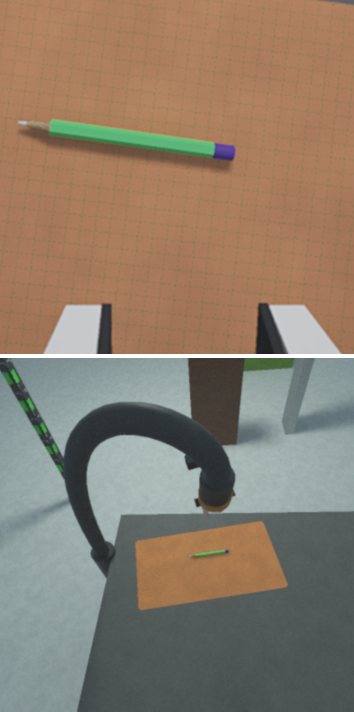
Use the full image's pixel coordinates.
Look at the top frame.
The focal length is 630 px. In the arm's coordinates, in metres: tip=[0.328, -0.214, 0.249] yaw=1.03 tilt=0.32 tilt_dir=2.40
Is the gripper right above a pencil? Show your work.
Pencil: pixel (134, 138)
Going straight down, the gripper lands at: (125, 191)
Gap right in the image ≈ 0.006 m
Gap up in the image ≈ 0.035 m
Image right, in the arm's axes = (cos(yaw), sin(yaw)) = (cos(1.03), sin(1.03)) = (0.515, 0.857)
Image up, in the arm's axes = (-sin(yaw), cos(yaw)) = (-0.857, 0.515)
Move = gap right × image right + gap up × image up = 0.006 × (0.515, 0.857) + 0.035 × (-0.857, 0.515) = (-0.027, 0.023) m
Goal = tip + move = (0.328, -0.214) + (-0.027, 0.023) = (0.301, -0.191) m
Distance to move = √((-0.027)² + 0.023²) = 0.035 m
Lined up (within 0.02 m)? 0.035 ≥ 0.02, so no
